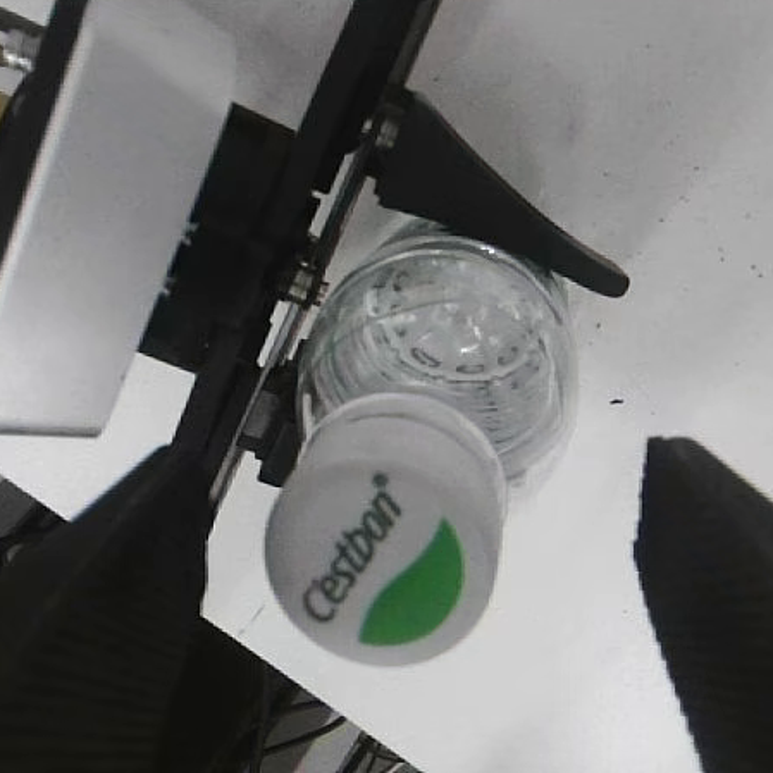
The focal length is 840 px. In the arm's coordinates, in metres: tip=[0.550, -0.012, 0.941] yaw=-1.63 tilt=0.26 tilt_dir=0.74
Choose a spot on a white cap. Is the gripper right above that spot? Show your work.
White cap: pixel (388, 515)
Going straight down, the gripper lands at: (424, 505)
Error right in the picture ≈ -0.002 m
Error up in the picture ≈ 0.005 m
Picture right, in the arm's axes = (cos(yaw), sin(yaw)) = (cos(-1.63), sin(-1.63)) = (-0.059, -0.998)
Picture up, in the arm's axes = (-sin(yaw), cos(yaw)) = (0.998, -0.059)
Move = error right * picture right + error up * picture up = -0.002 * (-0.059, -0.998) + 0.005 * (0.998, -0.059) = (0.005, 0.002) m
New position = tip + move = (0.550, -0.012) + (0.005, 0.002) = (0.555, -0.010) m
Length of the move = sqrt(0.005^2 + 0.002^2) = 0.005 m
Lined up (within 0.02 m)? 0.005 < 0.02, so yes
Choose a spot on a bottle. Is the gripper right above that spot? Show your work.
Bottle: pixel (438, 377)
Going straight down, the gripper lands at: (424, 505)
Error right in the picture ≈ -0.005 m
Error up in the picture ≈ 0.004 m
Picture right, in the arm's axes = (cos(yaw), sin(yaw)) = (cos(-1.63), sin(-1.63)) = (-0.059, -0.998)
Picture up, in the arm's axes = (-sin(yaw), cos(yaw)) = (0.998, -0.059)
Move = error right * picture right + error up * picture up = -0.005 * (-0.059, -0.998) + 0.004 * (0.998, -0.059) = (0.004, 0.005) m
New position = tip + move = (0.550, -0.012) + (0.004, 0.005) = (0.554, -0.007) m
Length of the move = sqrt(0.004^2 + 0.005^2) = 0.006 m
Lined up (within 0.02 m)? 0.006 < 0.02, so yes
